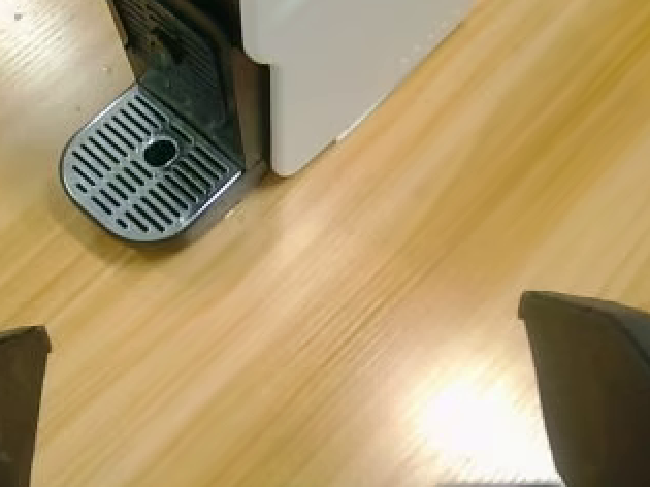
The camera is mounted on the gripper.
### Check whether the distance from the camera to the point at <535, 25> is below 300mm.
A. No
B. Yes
A. No

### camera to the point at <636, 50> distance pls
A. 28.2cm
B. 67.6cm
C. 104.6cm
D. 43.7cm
D. 43.7cm

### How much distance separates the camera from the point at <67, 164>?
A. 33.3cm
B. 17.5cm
A. 33.3cm

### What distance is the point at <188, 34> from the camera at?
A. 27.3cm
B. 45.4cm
A. 27.3cm

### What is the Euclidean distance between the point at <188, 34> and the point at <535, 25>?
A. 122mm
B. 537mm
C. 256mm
C. 256mm

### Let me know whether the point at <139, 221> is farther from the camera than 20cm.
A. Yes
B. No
A. Yes

